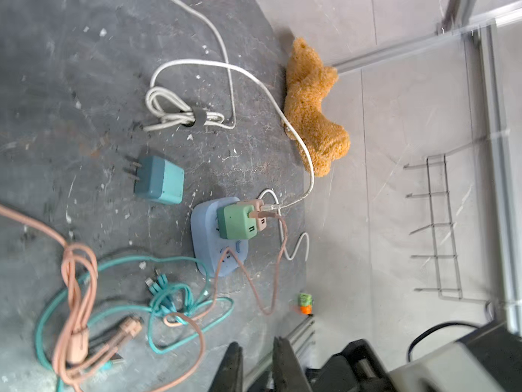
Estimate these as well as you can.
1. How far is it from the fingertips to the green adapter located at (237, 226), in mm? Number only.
228
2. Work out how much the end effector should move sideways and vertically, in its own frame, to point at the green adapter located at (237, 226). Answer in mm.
left: 25, down: 69
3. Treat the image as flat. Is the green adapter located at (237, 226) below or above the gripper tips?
above
